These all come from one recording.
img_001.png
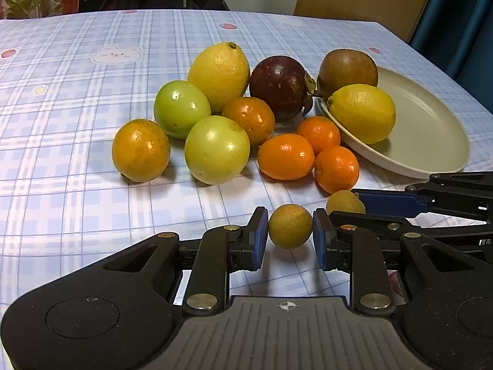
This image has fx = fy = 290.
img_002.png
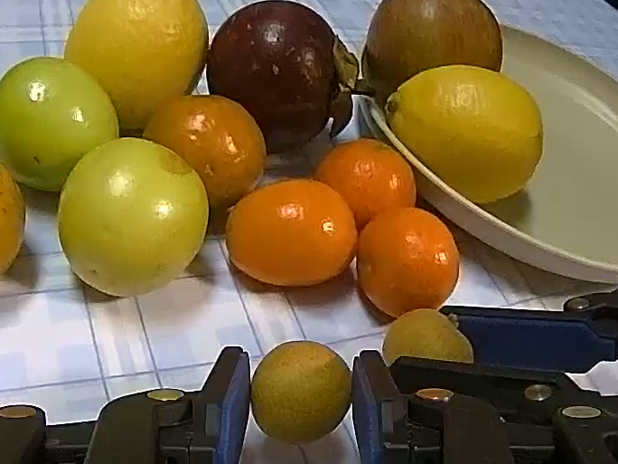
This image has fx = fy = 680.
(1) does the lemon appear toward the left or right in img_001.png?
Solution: right
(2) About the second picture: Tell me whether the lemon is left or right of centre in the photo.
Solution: right
